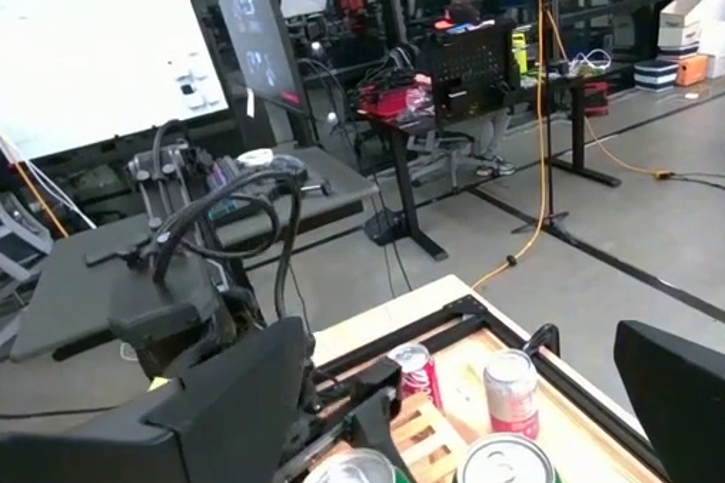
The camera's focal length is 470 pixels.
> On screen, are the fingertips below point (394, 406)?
No.
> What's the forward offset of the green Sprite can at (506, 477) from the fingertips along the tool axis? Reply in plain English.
Around 101 millimeters to go.
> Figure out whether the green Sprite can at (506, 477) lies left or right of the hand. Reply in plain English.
right
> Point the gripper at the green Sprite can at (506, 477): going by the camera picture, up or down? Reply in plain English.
The gripper should go down.
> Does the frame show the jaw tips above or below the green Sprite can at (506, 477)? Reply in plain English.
In the frame, the jaw tips are above the green Sprite can at (506, 477).
